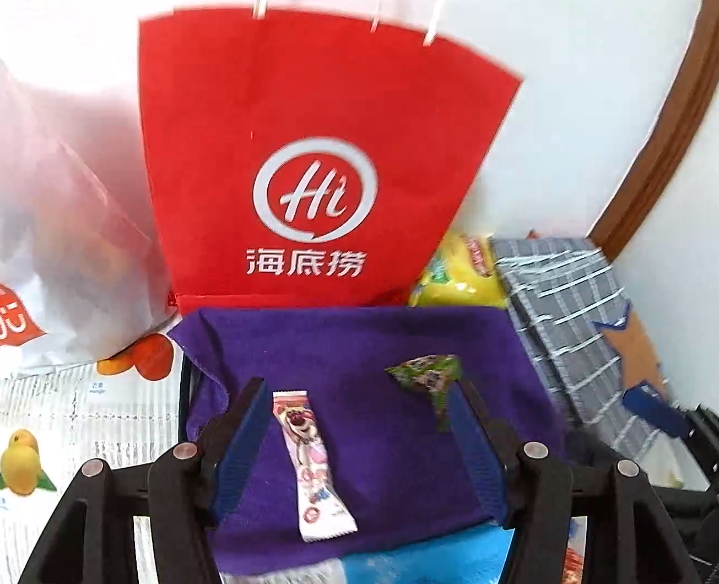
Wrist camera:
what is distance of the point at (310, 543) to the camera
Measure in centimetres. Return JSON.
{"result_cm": 18.0}
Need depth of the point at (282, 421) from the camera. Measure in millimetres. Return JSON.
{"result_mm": 243}
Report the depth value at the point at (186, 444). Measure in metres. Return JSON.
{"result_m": 0.072}
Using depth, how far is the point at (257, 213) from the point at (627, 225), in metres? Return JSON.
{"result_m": 0.630}
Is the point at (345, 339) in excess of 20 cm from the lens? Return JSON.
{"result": true}
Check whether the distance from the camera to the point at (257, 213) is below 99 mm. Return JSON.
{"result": false}
